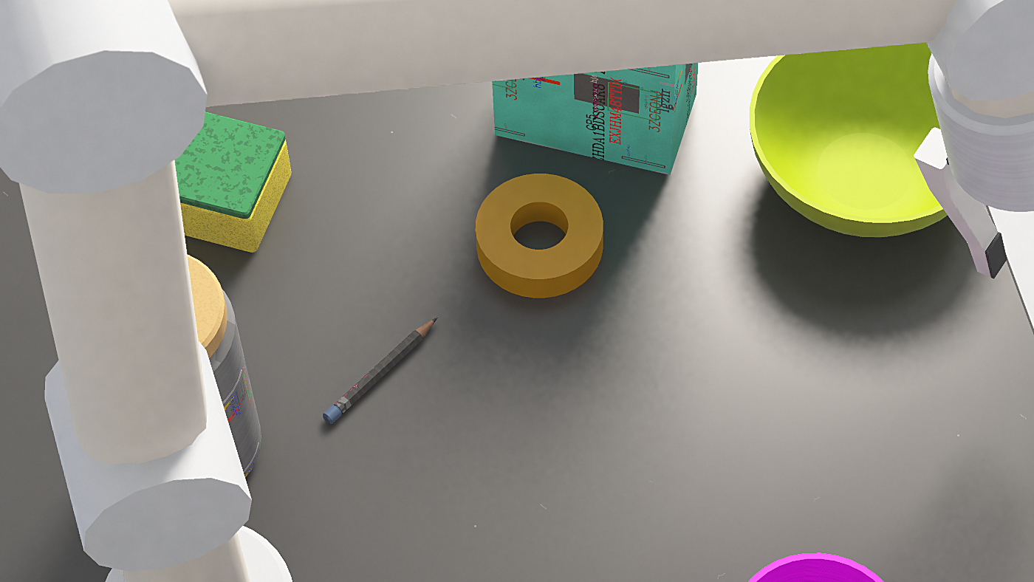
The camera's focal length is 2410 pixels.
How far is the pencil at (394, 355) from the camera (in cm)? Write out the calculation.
Actual span: about 8.6 cm
Opposite edges: (325, 420), (436, 316)
Apparent span = sqrt((436 - 325)^2 + (420 - 316)^2) = 152 px
Distance from the camera = focal length * actual span / apparent span = 2410 * 8.6 / 152 = 136.4 cm
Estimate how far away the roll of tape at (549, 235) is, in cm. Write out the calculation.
Actual span: about 6.9 cm
Opposite edges: (476, 235), (602, 235)
Apparent span = 602 - 476 = 126 px
Distance from the camera = focal length * actual span / apparent span = 2410 * 6.9 / 126 = 132.0 cm
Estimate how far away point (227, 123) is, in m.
1.34
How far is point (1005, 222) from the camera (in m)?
2.30
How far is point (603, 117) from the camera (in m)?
1.34
